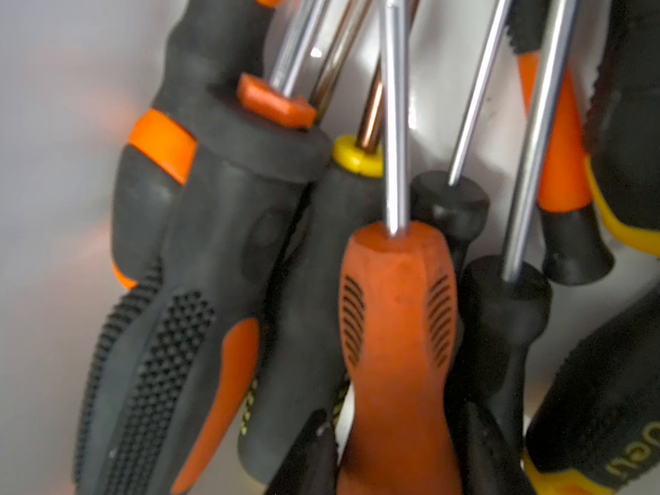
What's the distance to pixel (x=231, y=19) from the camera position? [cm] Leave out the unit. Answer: 7.2
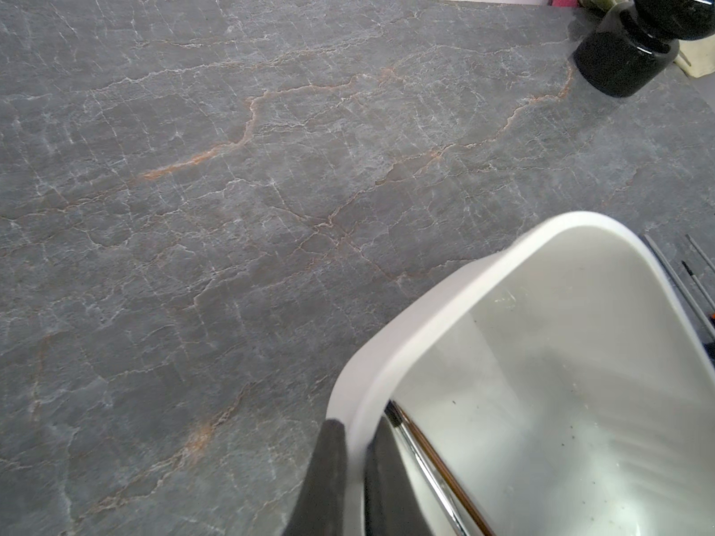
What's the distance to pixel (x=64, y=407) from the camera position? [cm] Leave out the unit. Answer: 15.3
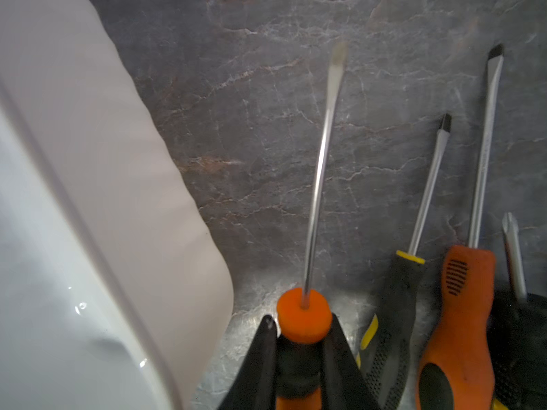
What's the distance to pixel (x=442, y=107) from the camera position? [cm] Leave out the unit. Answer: 11.8
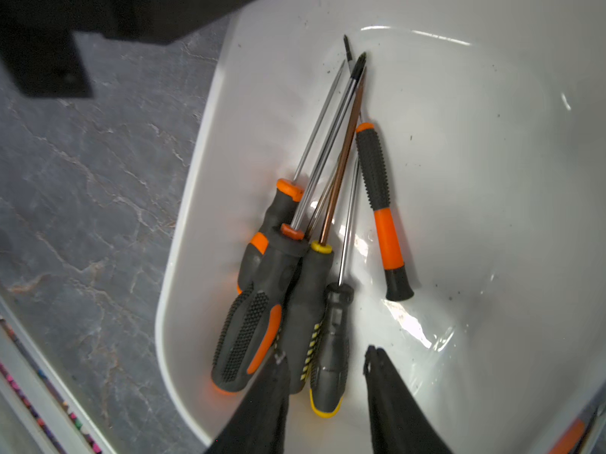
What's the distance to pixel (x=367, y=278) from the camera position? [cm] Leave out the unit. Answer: 15.9
